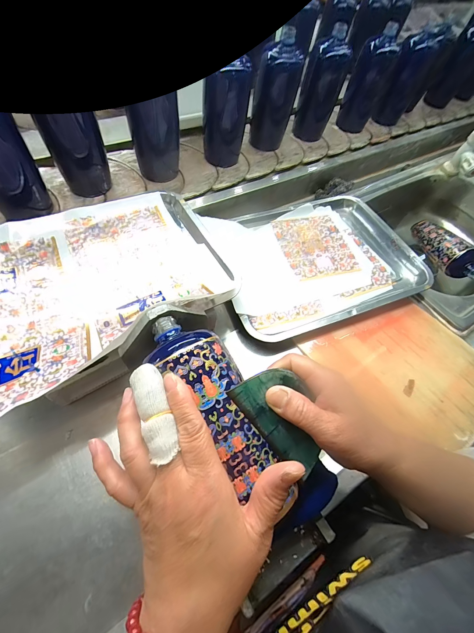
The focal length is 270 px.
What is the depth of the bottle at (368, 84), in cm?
66.5
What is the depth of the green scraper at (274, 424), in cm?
23.1
